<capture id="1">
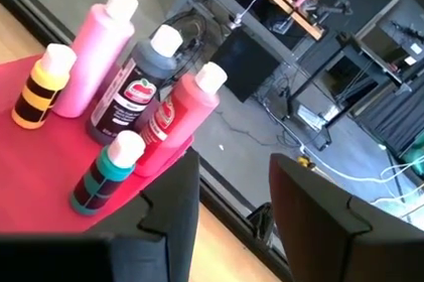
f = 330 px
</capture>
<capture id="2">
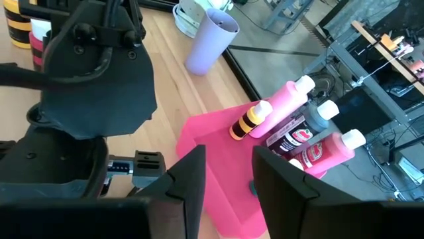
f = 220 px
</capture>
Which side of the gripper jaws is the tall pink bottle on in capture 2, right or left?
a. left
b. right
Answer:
b.
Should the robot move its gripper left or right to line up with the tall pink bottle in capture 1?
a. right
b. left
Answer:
b.
